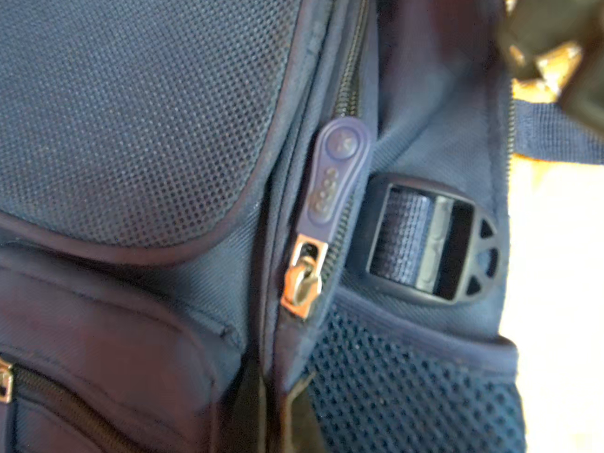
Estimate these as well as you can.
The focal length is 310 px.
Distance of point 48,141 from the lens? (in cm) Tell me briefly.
9.0 centimeters.
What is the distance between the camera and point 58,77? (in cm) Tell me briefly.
The depth is 9.2 centimeters.
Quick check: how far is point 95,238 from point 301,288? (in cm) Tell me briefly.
6.2 centimeters or so.
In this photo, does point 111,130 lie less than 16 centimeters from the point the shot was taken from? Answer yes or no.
yes
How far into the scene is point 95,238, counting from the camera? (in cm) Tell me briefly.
I'd say 8.7 centimeters.
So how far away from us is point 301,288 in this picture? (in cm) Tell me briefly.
Roughly 8.3 centimeters.
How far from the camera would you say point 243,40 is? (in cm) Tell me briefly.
Estimated at 8.6 centimeters.
